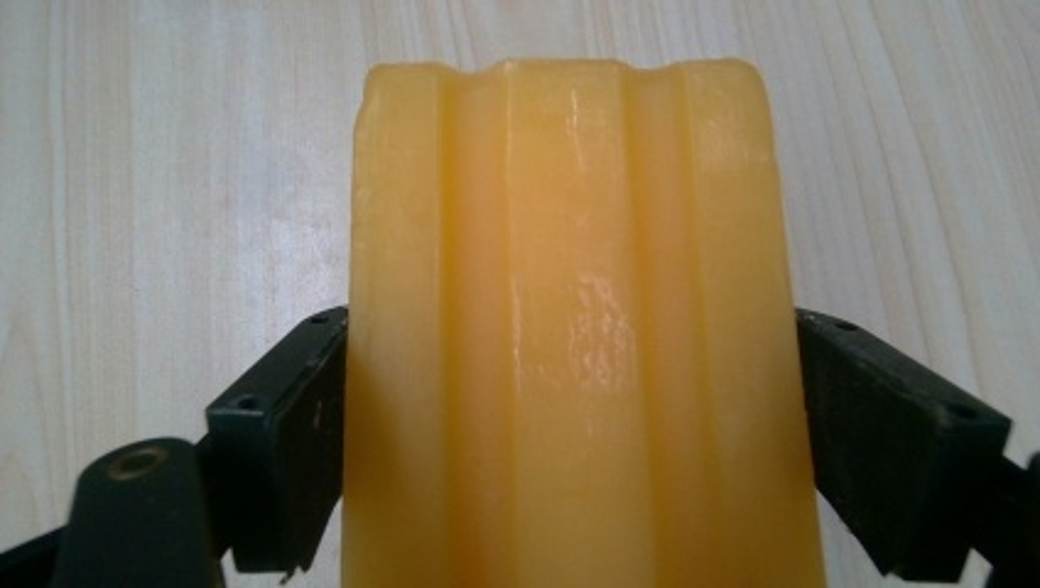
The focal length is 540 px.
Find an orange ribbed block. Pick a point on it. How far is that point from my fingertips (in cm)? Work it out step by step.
Where the fingertips would meet: pixel (561, 324), depth ≈ 11.2 cm
Orange ribbed block: pixel (580, 437), depth ≈ 7.5 cm
Ahead = object depth - fingertip depth = 7.5 - 11.2 = -3.7 cm
Right of the fingertips ≈ 0.0 cm
Down from the fingertips ≈ 1.4 cm
Total distance = sqrt(ahead^2 + right^2 + down^2) = sqrt((-3.7)^2 + 0.0^2 + 1.4^2) = 4.0 cm
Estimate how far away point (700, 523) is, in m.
0.07
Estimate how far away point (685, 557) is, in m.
0.07
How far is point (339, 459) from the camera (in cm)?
8.0
